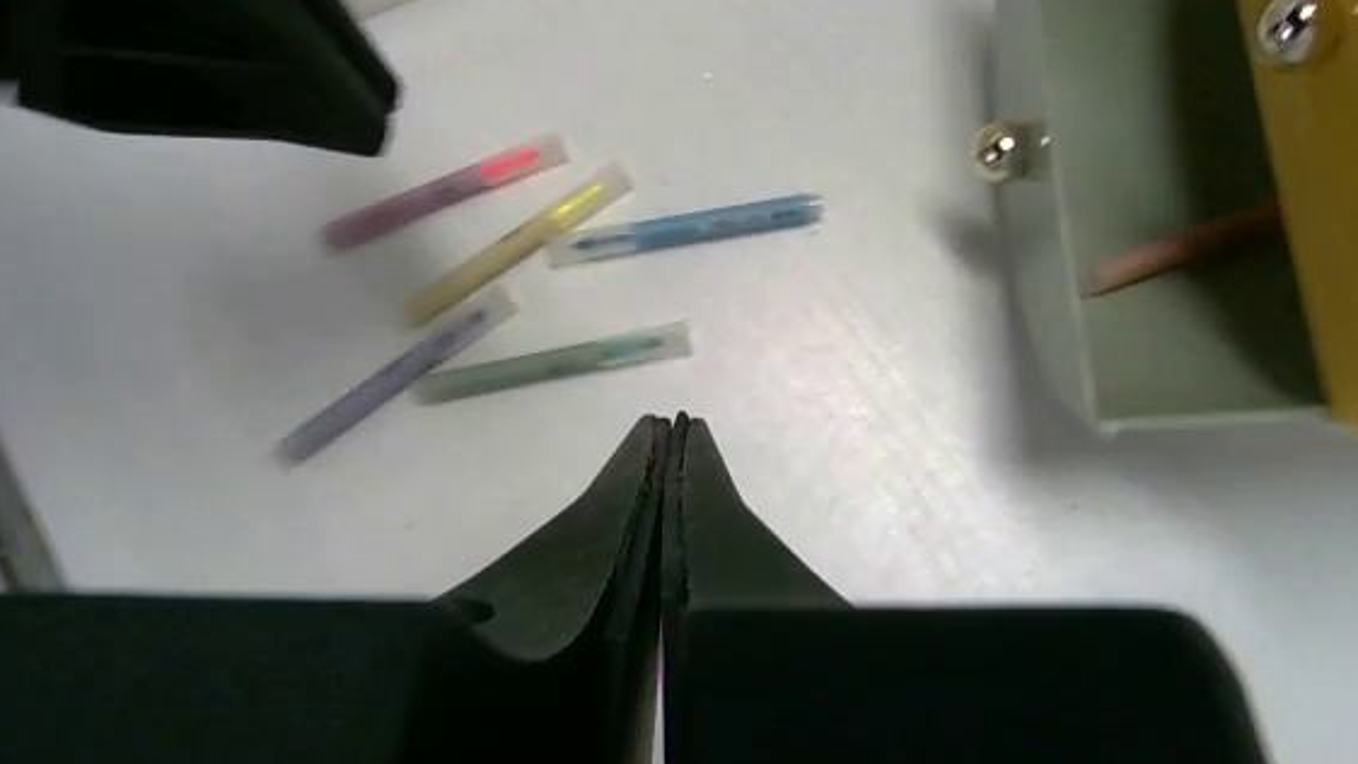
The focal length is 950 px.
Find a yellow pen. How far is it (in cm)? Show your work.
Pixel: (607, 187)
Edge pixels: (406, 320), (624, 175)
Apparent span = √((624 - 406)² + (320 - 175)²) = 262 px
Actual span ≈ 11.3 cm
Distance = focal length · actual span / apparent span = 950 · 11.3 / 262 = 41.0 cm
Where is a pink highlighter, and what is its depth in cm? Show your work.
Pixel: (457, 187)
Edge pixels: (325, 240), (562, 145)
Apparent span = √((562 - 325)² + (240 - 145)²) = 255 px
Actual span ≈ 11.5 cm
Distance = focal length · actual span / apparent span = 950 · 11.5 / 255 = 42.8 cm
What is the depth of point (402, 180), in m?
0.43
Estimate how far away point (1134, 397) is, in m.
0.31
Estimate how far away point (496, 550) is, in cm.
38.2
